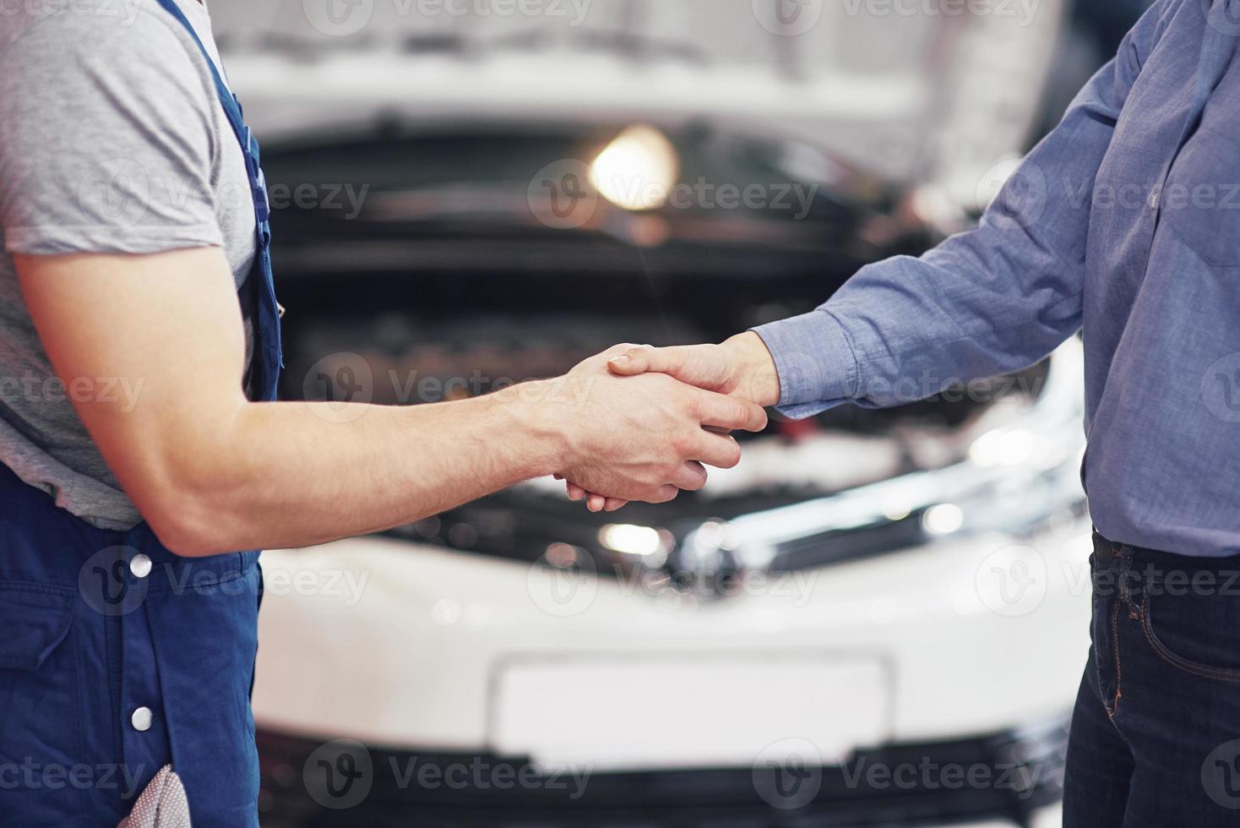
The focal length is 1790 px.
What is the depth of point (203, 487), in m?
1.006
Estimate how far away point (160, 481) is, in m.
0.999
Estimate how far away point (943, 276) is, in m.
1.261
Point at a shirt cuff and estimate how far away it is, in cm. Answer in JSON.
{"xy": [811, 362], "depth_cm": 128.0}
